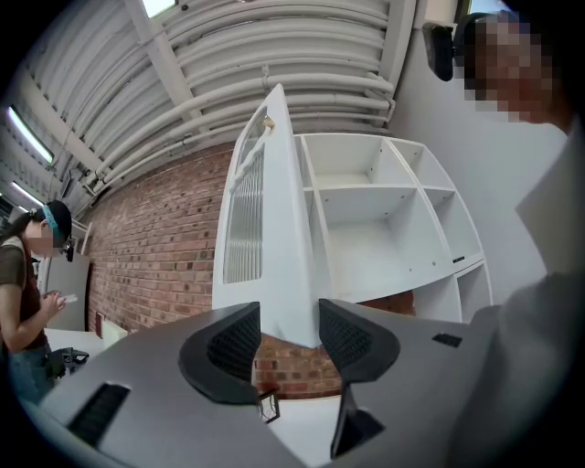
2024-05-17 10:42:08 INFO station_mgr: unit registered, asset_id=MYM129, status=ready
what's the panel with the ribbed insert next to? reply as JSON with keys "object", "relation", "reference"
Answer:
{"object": "white door with ribbed panel", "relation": "next to", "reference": "white shelving compartments"}
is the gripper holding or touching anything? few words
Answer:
nothing clearly gripped; white door just ahead of it
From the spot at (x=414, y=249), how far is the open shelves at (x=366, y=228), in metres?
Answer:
roughly 0.229 m
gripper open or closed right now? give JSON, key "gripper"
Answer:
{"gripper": "open"}
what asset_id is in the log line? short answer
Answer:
MYM129
